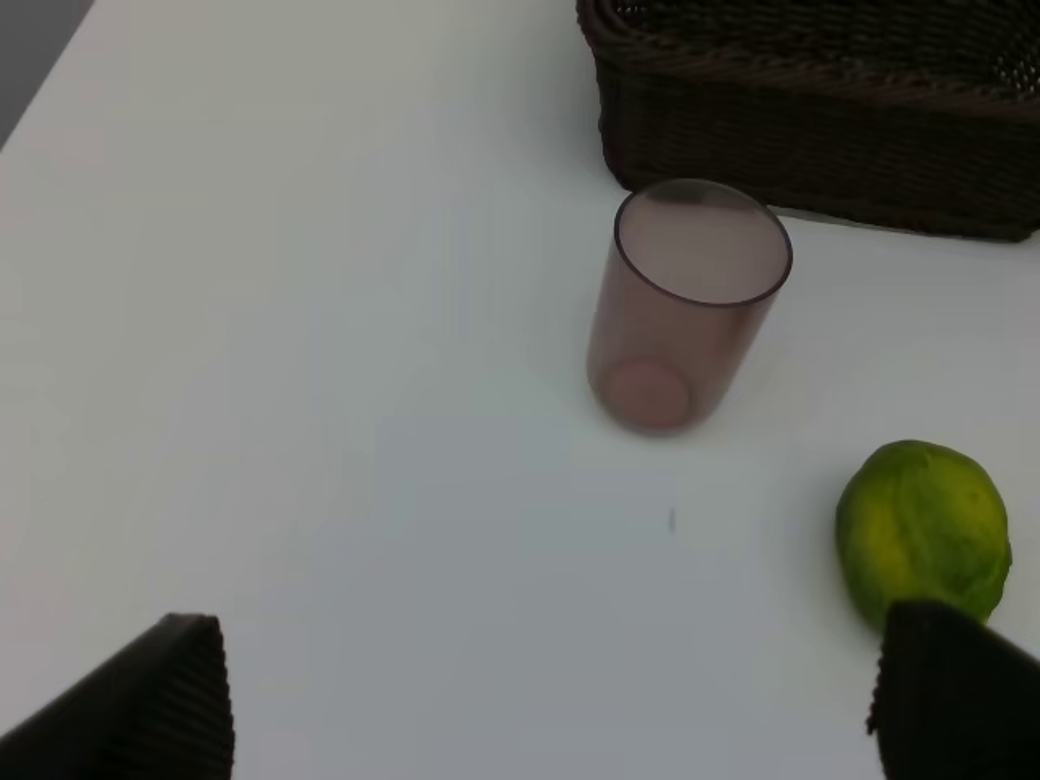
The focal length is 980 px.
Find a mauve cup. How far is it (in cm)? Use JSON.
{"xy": [683, 307], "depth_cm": 35.5}
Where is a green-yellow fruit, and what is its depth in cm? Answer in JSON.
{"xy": [923, 530], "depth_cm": 36.0}
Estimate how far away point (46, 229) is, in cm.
46.7
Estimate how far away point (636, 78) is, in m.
0.459
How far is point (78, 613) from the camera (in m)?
0.362
